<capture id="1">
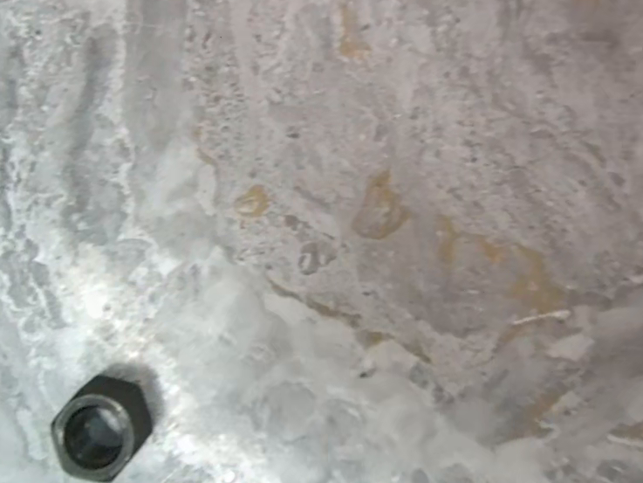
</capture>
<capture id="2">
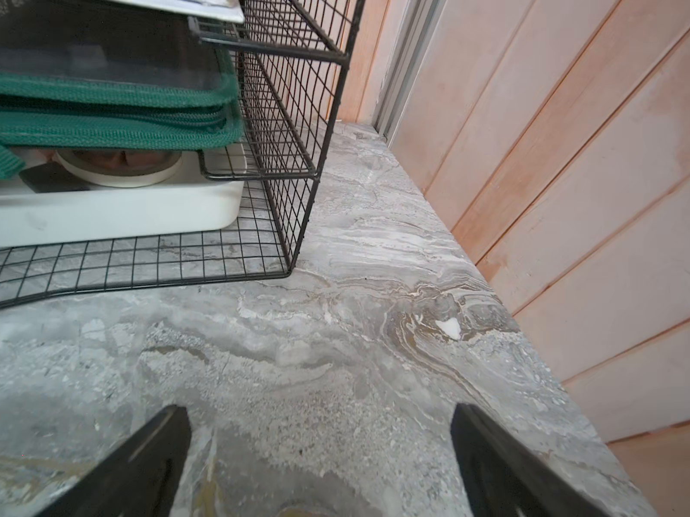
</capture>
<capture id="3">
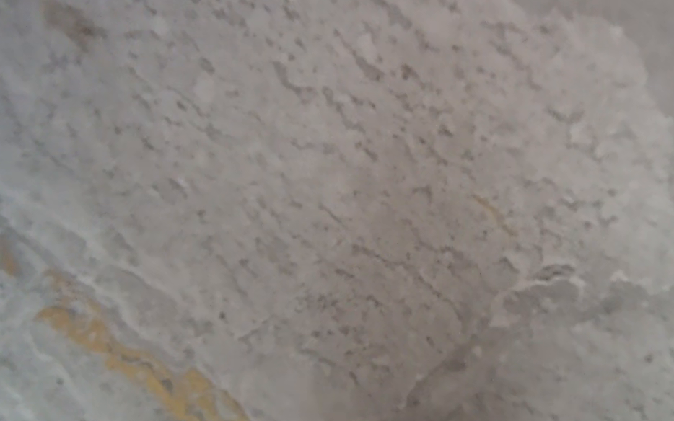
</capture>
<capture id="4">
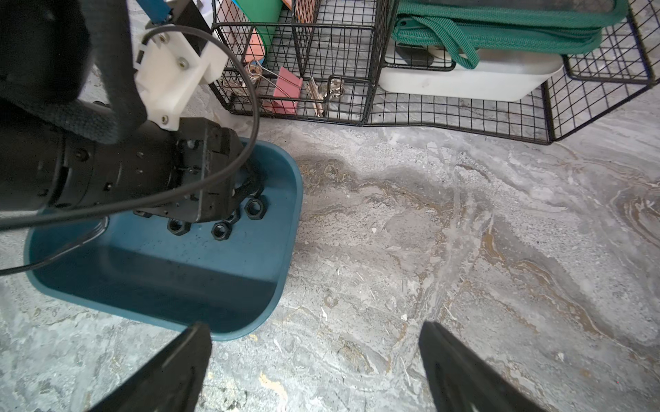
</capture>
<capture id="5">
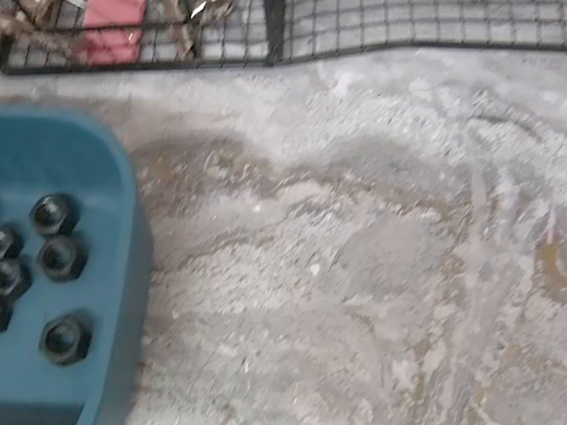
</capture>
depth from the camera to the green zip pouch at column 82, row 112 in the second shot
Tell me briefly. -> I'd estimate 5.0 inches.
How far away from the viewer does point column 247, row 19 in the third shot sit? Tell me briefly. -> Estimated at 3.7 inches.
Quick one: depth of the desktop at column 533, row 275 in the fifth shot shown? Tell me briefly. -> Its depth is about 10.4 inches.
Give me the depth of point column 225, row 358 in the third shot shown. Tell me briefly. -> Looks like 3.8 inches.
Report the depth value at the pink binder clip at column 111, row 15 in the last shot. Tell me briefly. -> It's 12.9 inches away.
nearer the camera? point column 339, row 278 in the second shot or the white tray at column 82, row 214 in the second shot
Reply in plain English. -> Should be the white tray at column 82, row 214 in the second shot.
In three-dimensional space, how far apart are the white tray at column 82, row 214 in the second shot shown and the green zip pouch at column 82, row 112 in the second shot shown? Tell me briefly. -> It's about 2.7 inches.
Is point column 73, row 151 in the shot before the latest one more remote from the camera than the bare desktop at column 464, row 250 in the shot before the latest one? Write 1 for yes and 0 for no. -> 0
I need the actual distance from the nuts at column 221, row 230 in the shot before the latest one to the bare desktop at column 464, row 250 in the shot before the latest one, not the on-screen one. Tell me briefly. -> Approximately 10.7 inches.
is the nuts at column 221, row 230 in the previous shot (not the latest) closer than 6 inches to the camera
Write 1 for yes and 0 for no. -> 0
